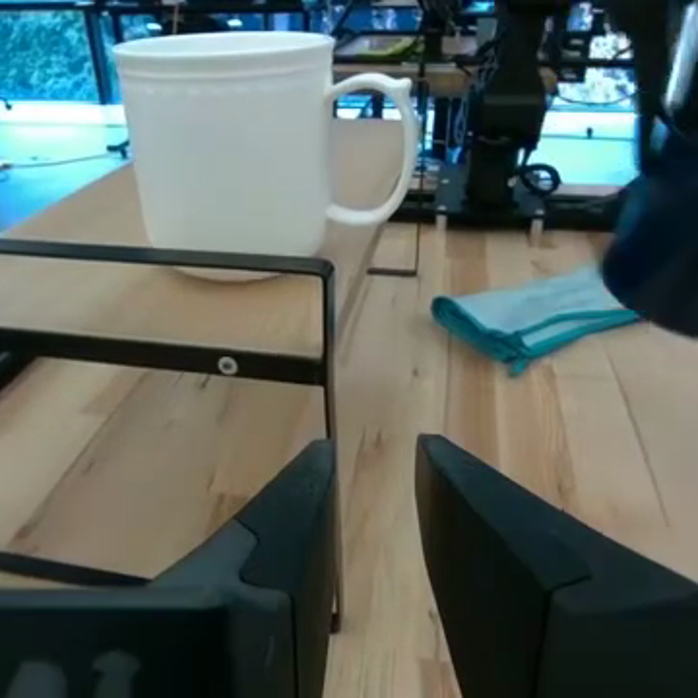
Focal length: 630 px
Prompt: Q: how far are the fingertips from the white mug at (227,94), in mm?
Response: 164 millimeters

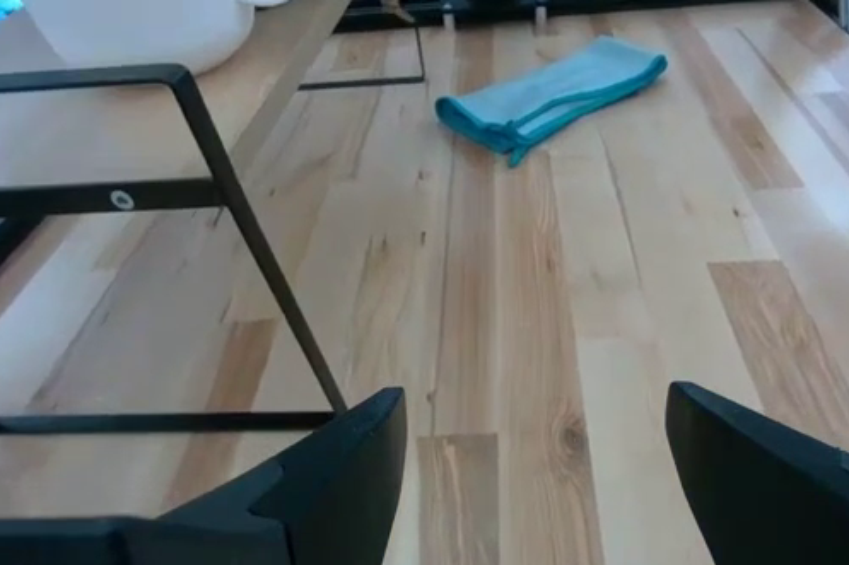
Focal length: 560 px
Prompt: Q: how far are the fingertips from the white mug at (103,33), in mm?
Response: 213 millimeters

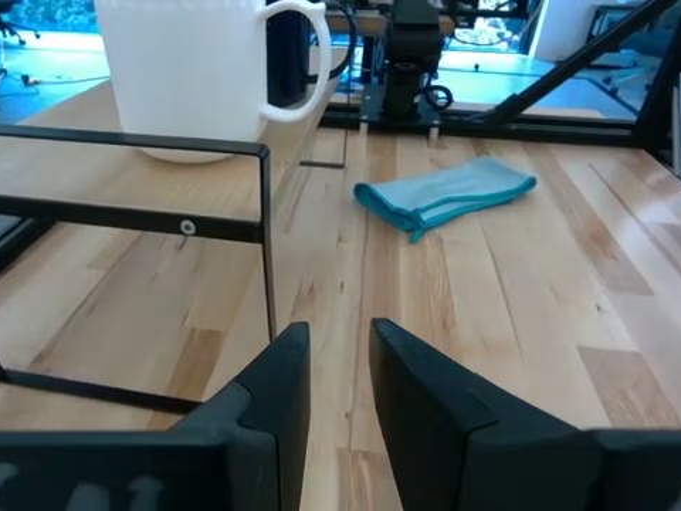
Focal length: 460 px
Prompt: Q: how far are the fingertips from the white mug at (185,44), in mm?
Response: 167 millimeters

